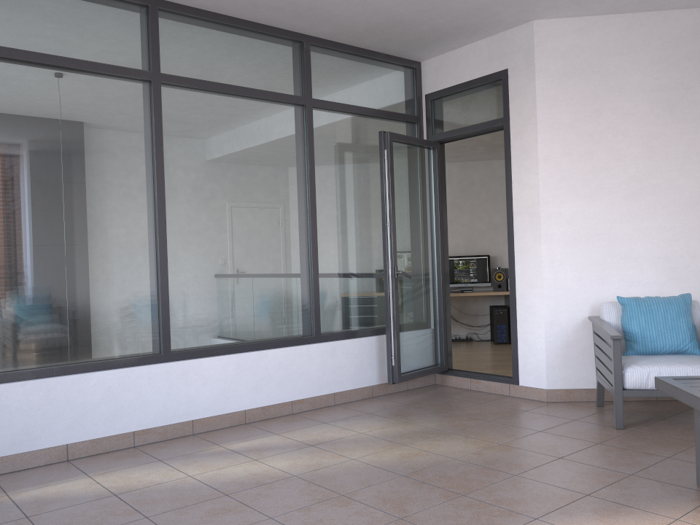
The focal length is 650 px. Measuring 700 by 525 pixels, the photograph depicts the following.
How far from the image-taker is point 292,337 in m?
4.90

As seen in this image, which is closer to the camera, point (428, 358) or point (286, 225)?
point (286, 225)

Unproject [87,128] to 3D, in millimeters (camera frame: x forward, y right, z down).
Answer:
(3992, -1621, -825)

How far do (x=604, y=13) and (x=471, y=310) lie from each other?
218 inches

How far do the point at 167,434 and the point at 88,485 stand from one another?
2.87ft

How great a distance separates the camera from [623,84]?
485cm

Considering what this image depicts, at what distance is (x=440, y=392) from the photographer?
5.42 meters

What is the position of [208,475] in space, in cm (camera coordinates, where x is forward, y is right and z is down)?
(344, -76, 114)

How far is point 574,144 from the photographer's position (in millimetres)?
4889

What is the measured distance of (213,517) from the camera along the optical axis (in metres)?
2.85

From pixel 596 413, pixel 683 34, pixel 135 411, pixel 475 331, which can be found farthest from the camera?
pixel 475 331

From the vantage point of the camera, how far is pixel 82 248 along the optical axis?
3955 mm

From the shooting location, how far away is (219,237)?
4546 millimetres

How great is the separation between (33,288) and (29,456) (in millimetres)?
958

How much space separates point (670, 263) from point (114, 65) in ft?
13.5

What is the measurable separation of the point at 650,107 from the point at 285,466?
3682 mm

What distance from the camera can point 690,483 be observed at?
305 cm

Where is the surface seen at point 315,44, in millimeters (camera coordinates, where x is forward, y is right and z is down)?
(5111, -273, -1714)

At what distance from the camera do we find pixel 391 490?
3108mm

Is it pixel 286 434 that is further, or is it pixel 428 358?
pixel 428 358

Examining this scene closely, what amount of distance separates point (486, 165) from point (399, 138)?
4797 mm

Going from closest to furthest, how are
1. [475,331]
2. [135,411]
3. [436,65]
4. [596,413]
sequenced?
[135,411], [596,413], [436,65], [475,331]

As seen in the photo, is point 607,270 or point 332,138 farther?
point 332,138
